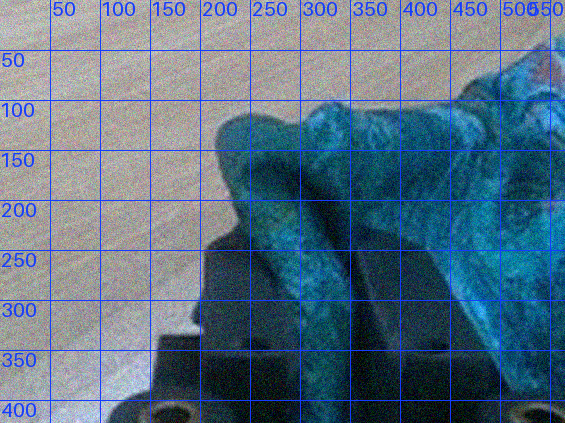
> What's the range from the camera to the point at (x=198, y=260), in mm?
Close to 177mm.
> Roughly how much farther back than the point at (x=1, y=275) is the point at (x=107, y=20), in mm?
Just about 72mm.
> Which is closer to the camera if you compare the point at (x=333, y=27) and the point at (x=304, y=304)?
The point at (x=304, y=304) is the nearer one.
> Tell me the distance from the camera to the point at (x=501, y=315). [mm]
Somewhere near 142mm.
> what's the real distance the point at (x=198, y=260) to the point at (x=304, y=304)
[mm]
approx 86mm
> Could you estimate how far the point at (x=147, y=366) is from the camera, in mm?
Maybe 155mm.
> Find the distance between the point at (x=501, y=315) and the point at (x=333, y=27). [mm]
Around 140mm.
